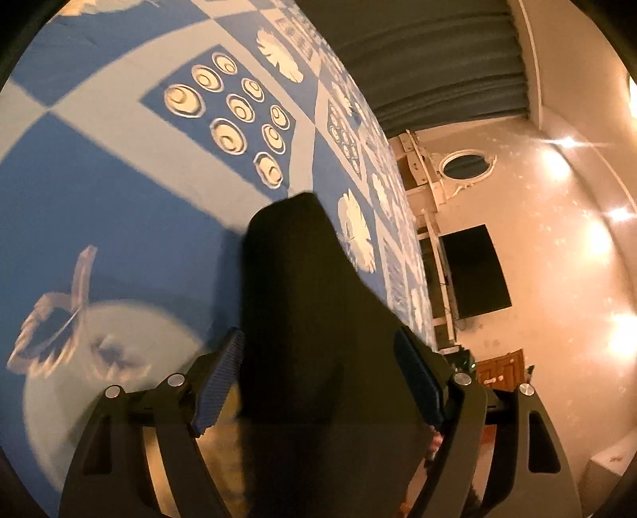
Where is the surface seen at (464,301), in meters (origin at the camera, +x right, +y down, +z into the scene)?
(1.189, 0.279, 1.729)

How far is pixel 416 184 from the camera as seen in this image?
7.415 feet

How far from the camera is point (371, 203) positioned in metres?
0.48

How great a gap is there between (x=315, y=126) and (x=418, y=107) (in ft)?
9.73

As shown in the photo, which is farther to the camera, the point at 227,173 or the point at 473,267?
the point at 473,267

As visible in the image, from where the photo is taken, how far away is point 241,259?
0.14m

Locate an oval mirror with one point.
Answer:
[466,165]

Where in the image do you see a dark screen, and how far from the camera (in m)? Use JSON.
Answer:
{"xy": [473, 274], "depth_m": 1.775}

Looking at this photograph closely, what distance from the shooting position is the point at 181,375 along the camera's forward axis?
7.1 centimetres

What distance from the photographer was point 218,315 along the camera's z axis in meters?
0.11

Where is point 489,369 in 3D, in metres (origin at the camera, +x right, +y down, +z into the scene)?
(1.171, 0.703, 1.270)

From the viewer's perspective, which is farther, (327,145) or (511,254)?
(511,254)

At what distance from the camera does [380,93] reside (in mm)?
2247

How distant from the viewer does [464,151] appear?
8.139 feet

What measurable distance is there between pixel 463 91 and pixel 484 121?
2.233 ft

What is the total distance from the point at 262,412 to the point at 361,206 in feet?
1.20

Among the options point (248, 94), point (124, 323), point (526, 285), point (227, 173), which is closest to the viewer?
point (124, 323)

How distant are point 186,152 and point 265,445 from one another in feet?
0.54

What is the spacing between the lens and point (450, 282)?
1.87 meters
